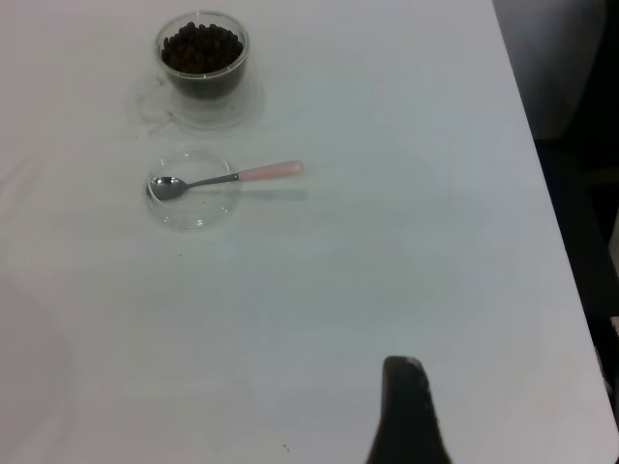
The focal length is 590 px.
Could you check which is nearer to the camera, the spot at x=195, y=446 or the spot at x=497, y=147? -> the spot at x=195, y=446
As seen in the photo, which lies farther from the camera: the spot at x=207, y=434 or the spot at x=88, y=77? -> the spot at x=88, y=77
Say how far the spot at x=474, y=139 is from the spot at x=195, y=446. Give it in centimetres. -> 37.2 cm
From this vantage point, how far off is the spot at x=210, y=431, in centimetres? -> 43.8 cm
